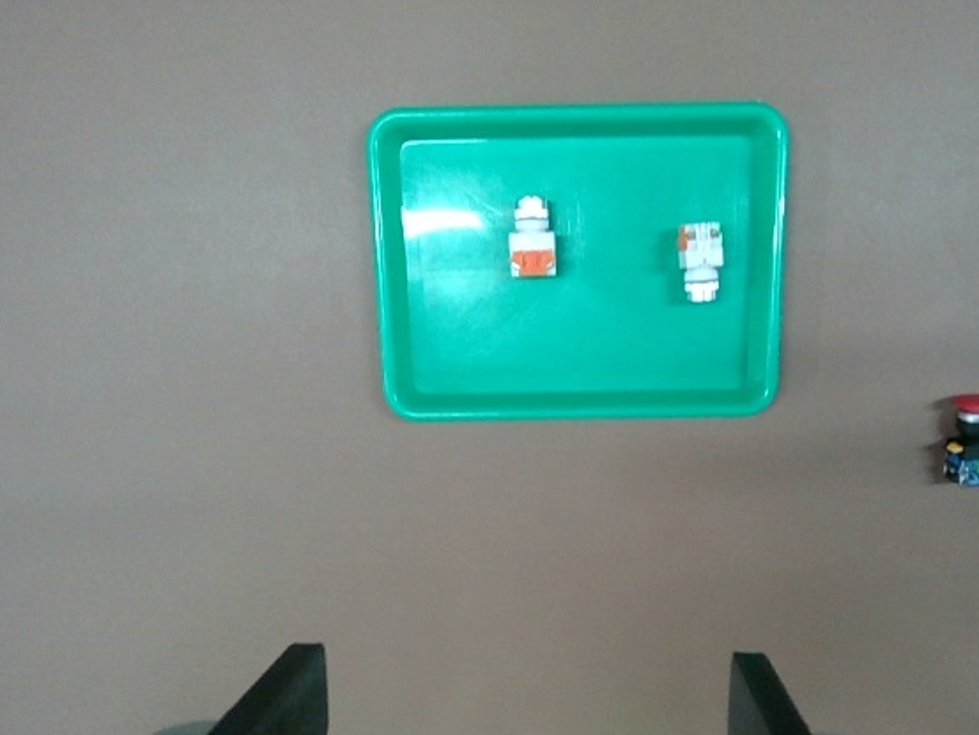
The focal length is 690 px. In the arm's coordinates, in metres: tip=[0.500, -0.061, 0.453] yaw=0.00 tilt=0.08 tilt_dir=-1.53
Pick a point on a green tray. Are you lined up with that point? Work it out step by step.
Green tray: at (576, 404)
Where the gripper would land: (558, 419)
Error right in the image ≈ 0.015 m
Error up in the image ≈ 0.012 m
Image right, in the arm's axes = (cos(yaw), sin(yaw)) = (cos(0.00), sin(0.00)) = (1.000, 0.000)
Image up, in the arm's axes = (-sin(yaw), cos(yaw)) = (0.000, 1.000)
Move = error right · image right + error up · image up = 0.015 · (1.000, 0.000) + 0.012 · (0.000, 1.000) = (0.015, 0.012) m
New position = tip + move = (0.500, -0.061) + (0.015, 0.012) = (0.515, -0.049) m
Distance to move = √(0.015² + 0.012²) = 0.019 m
Lined up (within 0.02 m)? 0.019 < 0.02, so yes
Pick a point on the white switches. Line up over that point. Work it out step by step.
White switches: at (533, 238)
Where the gripper would land: (558, 419)
Error right in the image ≈ -0.016 m
Error up in the image ≈ 0.151 m
Image right, in the arm's axes = (cos(yaw), sin(yaw)) = (cos(0.00), sin(0.00)) = (1.000, 0.000)
Image up, in the arm's axes = (-sin(yaw), cos(yaw)) = (0.000, 1.000)
Move = error right · image right + error up · image up = -0.016 · (1.000, 0.000) + 0.151 · (0.000, 1.000) = (-0.016, 0.151) m
New position = tip + move = (0.500, -0.061) + (-0.016, 0.151) = (0.484, 0.090) m
Distance to move = √((-0.016)² + 0.151²) = 0.152 m
Lined up before the move (within 0.02 m)? 0.152 ≥ 0.02, so no
